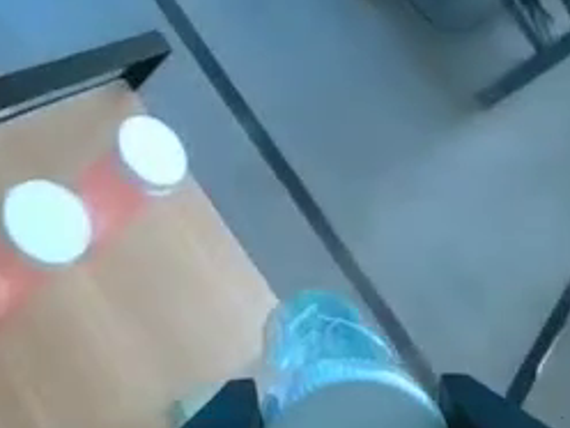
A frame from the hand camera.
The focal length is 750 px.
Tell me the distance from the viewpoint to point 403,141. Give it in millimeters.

about 2515 mm

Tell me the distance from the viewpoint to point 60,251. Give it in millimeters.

about 214 mm

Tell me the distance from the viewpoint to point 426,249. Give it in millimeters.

about 2320 mm

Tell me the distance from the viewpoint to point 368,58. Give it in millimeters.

about 2606 mm

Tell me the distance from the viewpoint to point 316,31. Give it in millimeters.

about 2466 mm

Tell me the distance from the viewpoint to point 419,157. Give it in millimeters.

about 2537 mm

